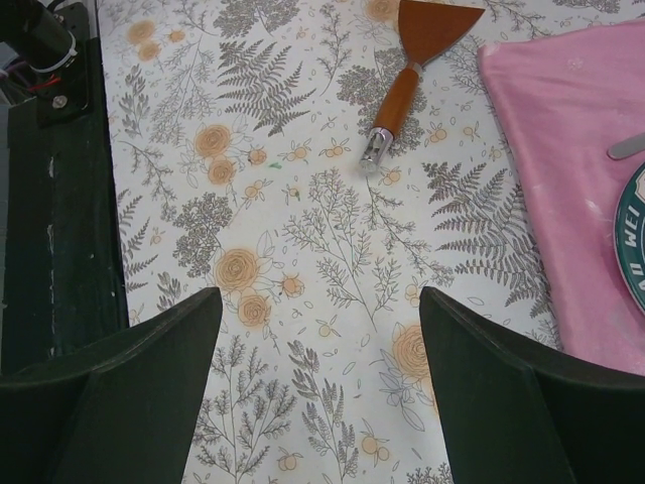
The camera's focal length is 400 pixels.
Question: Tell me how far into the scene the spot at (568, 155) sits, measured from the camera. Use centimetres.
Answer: It's roughly 32.4 centimetres from the lens.

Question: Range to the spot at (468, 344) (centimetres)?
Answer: I'd say 10.0 centimetres.

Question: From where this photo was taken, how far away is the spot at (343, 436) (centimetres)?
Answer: The depth is 29.0 centimetres.

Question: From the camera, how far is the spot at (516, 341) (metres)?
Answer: I'd say 0.093 metres.

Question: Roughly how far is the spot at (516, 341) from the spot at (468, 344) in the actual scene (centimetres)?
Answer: Approximately 1.2 centimetres.

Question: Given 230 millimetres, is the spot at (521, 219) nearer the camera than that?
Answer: no

